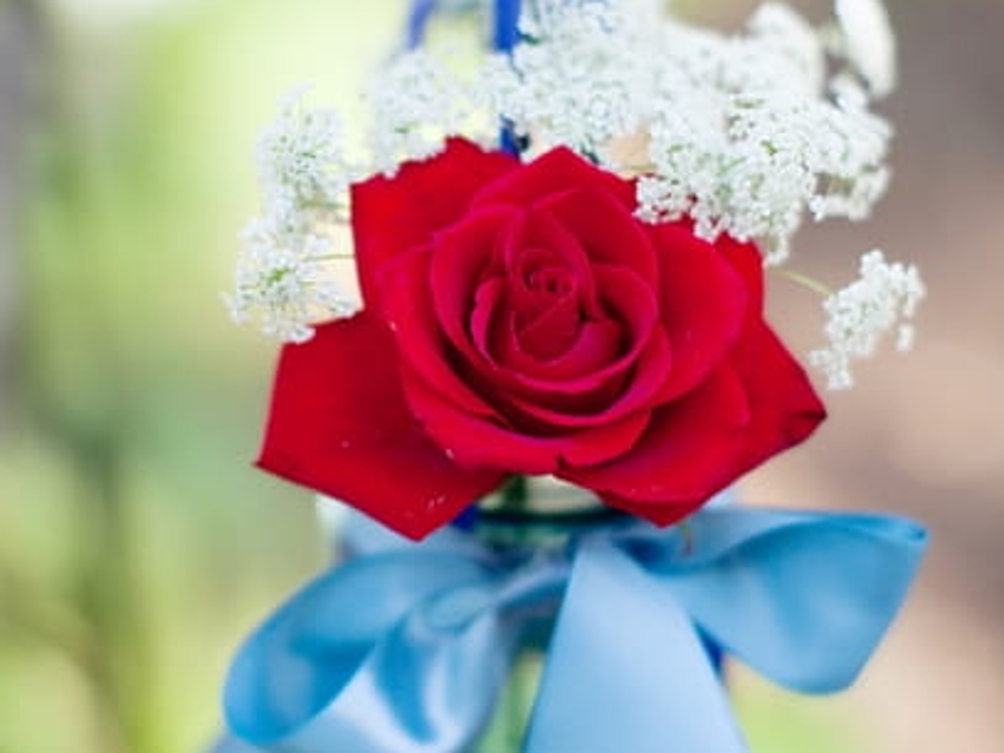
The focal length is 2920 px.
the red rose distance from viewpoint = 17.3 inches
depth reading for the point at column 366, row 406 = 17.8 inches
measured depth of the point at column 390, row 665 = 19.0 inches
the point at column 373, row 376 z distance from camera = 17.9 inches
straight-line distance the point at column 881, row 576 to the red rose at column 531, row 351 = 3.3 inches
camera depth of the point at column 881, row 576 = 19.1 inches
